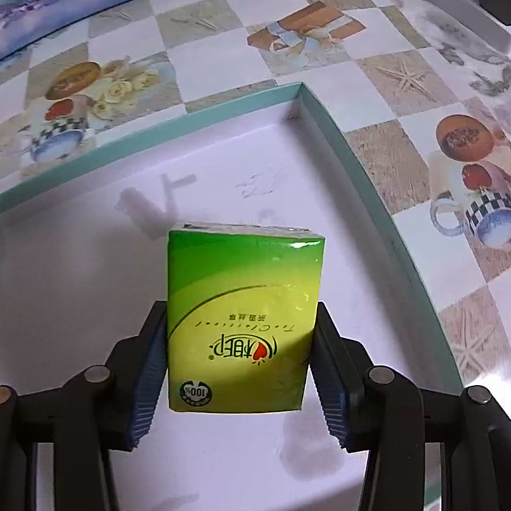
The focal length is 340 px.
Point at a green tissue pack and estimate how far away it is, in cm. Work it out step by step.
Position in the image: (242, 288)
Edges: (167, 316), (314, 321)
Size in pixels = sqrt((314 - 167)**2 + (321 - 316)**2) = 147 px
True size ~ 4.5 cm
Depth = focal length * true size / size in pixels = 340 * 4.5 / 147 = 10.4 cm
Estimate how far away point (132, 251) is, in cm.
18.7
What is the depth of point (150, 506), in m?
0.130
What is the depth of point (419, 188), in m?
0.189
